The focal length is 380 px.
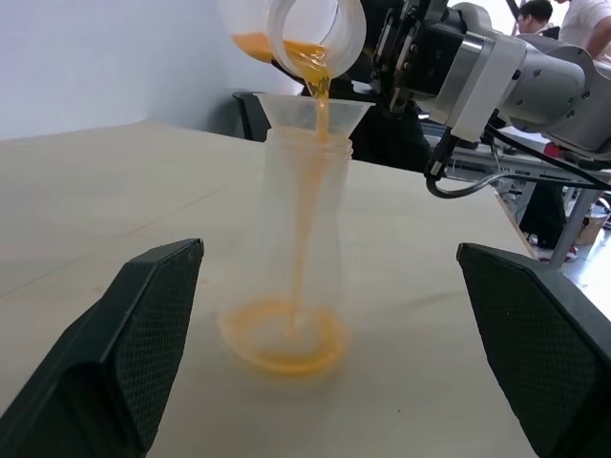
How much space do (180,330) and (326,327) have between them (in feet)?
0.615

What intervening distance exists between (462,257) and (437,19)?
0.490 feet

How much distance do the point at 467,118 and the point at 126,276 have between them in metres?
0.190

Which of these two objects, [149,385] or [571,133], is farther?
[571,133]

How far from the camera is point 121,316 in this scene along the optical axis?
0.202 ft

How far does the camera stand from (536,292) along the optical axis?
7.0 cm

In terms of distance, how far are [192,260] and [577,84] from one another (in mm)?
245

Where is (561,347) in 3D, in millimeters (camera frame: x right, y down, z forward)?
(43, 20, 63)

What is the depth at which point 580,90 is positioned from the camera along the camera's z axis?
221 mm

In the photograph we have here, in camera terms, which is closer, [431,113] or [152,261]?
[152,261]

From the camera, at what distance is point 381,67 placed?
208 mm

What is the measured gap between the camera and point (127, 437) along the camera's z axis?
0.208 feet

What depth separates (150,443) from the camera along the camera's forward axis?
69 mm

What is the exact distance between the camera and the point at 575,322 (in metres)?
0.061

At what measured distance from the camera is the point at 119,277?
71mm

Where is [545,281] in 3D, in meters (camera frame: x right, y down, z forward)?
(0.045, 0.010, 0.070)

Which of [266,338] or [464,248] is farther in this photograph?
[266,338]
